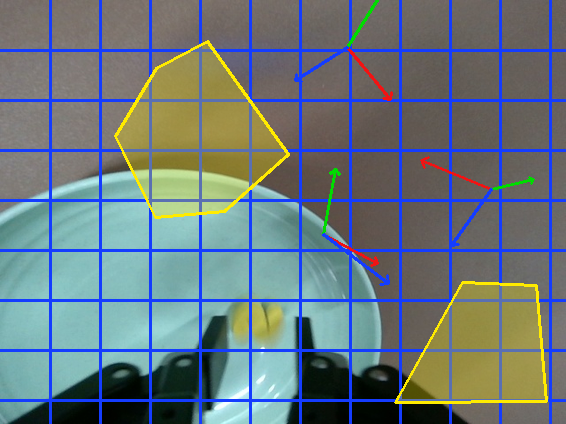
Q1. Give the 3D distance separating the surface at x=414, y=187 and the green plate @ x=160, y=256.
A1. 12.9 cm

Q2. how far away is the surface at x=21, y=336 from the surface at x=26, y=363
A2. Best guess: 1.4 cm.

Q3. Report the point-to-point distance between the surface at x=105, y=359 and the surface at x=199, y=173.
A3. Approximately 10.8 cm.

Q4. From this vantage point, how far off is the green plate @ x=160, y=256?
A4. It's roughly 15.2 cm from the lens.

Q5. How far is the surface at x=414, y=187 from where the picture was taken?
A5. Roughly 17.6 cm from the viewpoint.

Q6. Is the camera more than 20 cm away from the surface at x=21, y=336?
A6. Nope.

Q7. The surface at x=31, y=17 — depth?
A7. Roughly 12.0 cm.

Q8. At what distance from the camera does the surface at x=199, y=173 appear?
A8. Its depth is about 12.6 cm.

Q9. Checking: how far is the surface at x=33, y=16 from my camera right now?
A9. Roughly 12.0 cm.

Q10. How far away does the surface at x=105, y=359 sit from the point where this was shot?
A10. Looks like 16.3 cm.

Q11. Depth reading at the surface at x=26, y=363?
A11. It's 15.3 cm away.

